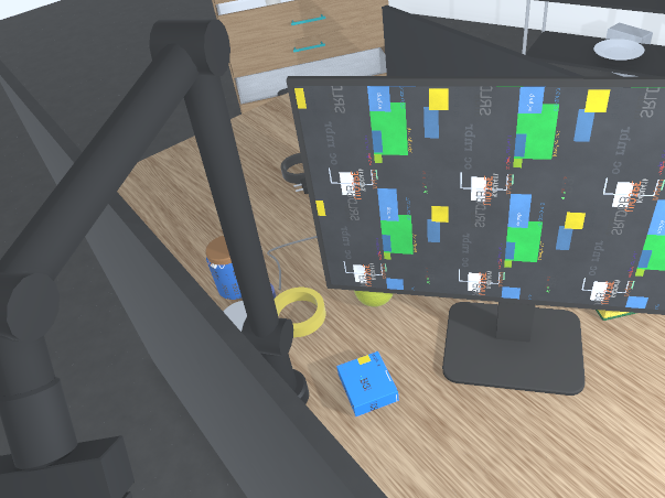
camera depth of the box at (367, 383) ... 37 inches
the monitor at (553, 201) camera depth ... 30 inches
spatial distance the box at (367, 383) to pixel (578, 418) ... 13 inches
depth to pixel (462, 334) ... 40 inches
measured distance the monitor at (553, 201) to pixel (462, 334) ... 13 inches
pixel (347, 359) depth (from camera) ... 40 inches
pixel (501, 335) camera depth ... 39 inches
